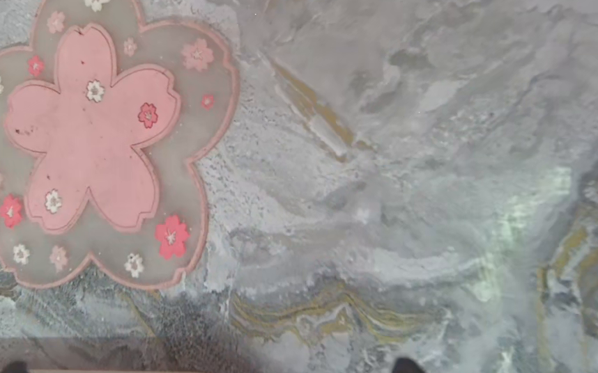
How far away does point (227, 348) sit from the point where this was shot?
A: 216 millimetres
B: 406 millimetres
A: 216 millimetres

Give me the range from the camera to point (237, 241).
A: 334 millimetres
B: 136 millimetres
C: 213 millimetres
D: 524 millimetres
C: 213 millimetres

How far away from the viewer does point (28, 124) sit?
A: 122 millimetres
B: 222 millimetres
B: 222 millimetres

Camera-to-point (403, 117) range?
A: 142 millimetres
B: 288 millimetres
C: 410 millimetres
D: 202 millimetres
D: 202 millimetres

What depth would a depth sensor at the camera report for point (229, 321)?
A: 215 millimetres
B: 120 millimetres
A: 215 millimetres

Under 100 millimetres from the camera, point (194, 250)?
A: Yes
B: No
B: No

